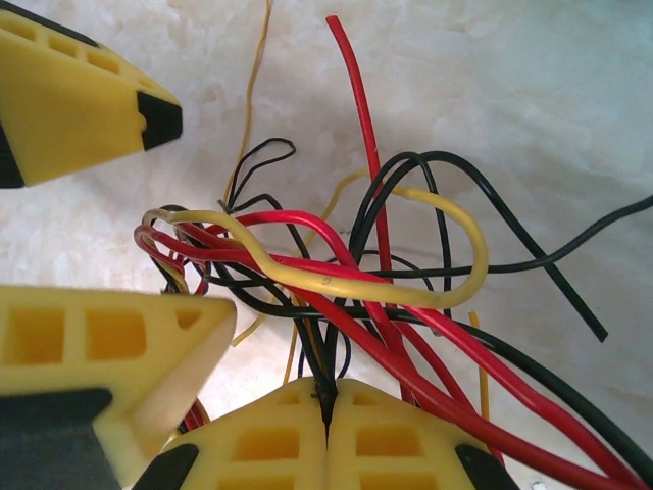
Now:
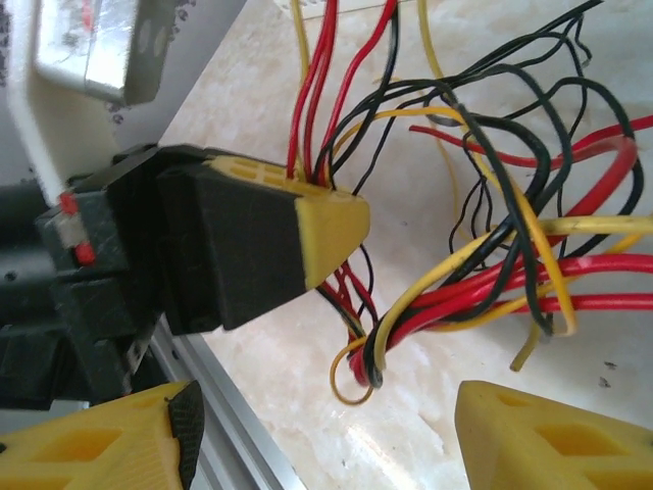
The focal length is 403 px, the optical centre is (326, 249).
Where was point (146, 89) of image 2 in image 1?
out of view
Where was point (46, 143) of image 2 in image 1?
out of view
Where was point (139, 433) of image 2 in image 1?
on the gripper
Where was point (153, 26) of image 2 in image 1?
out of view
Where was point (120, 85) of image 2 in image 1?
out of view
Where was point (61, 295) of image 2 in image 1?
out of view
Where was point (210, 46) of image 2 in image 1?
out of view
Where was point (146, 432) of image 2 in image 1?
on the gripper
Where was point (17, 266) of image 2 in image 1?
out of view
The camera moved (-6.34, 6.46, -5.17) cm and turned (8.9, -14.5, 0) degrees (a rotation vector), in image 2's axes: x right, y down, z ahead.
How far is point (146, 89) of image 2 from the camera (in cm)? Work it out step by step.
In image 1: out of view, so can't triangulate
Depth: about 12.1 cm
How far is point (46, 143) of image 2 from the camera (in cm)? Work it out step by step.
In image 1: out of view, so can't triangulate
Depth: about 11.4 cm
